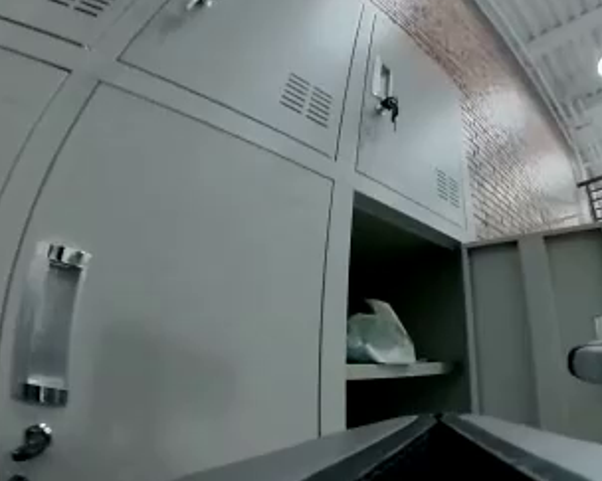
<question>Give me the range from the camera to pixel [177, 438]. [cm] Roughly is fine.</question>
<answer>approximately 21cm</answer>
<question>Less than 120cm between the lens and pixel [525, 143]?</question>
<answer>no</answer>
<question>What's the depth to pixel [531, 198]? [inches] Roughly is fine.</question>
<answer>approximately 77in</answer>
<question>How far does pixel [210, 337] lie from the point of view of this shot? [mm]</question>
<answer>approximately 248mm</answer>
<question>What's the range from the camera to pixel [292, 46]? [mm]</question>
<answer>approximately 400mm</answer>
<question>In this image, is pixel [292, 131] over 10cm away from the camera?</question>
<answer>yes</answer>
